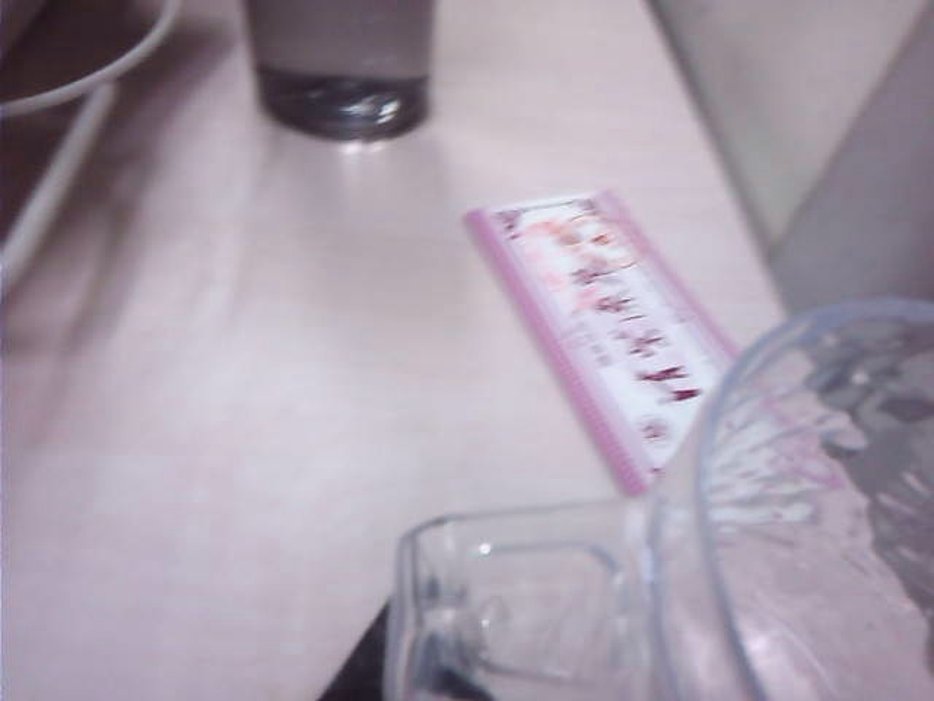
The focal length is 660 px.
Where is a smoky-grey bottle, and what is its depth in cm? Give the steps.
Pixel: (339, 66)
Edge pixels: (256, 71), (429, 71)
Size in pixels = 429 - 256 = 173 px
True size ≈ 6.6 cm
Distance from the camera = focal length × true size / size in pixels = 660 × 6.6 / 173 = 25.2 cm
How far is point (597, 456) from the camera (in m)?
0.180
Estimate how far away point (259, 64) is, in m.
0.252
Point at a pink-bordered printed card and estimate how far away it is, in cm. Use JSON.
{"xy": [613, 329], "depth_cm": 21.0}
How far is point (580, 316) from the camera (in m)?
0.212
